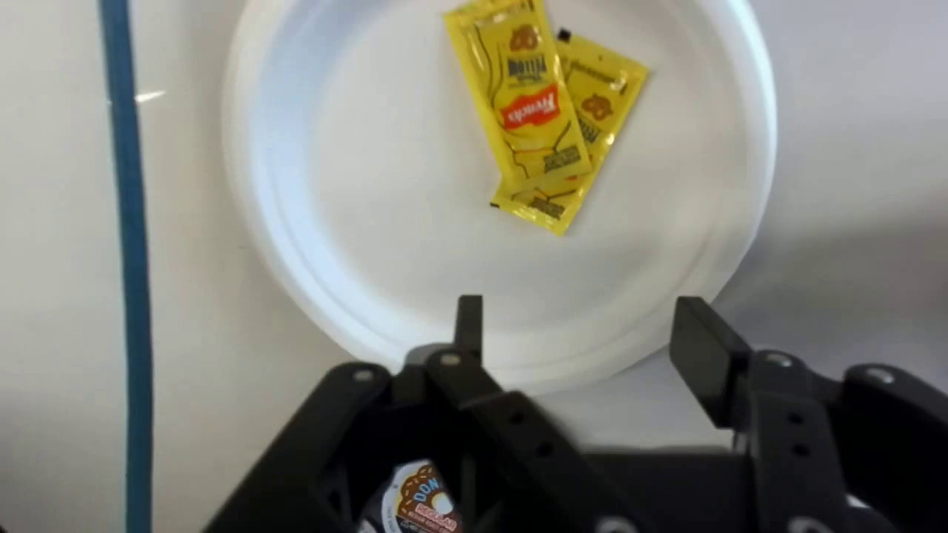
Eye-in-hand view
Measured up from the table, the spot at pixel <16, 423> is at 0.000 m.
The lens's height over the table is 0.236 m.
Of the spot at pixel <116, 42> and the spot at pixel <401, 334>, the spot at pixel <401, 334> is lower.
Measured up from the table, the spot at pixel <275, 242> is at 0.019 m.
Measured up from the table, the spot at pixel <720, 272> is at 0.020 m.
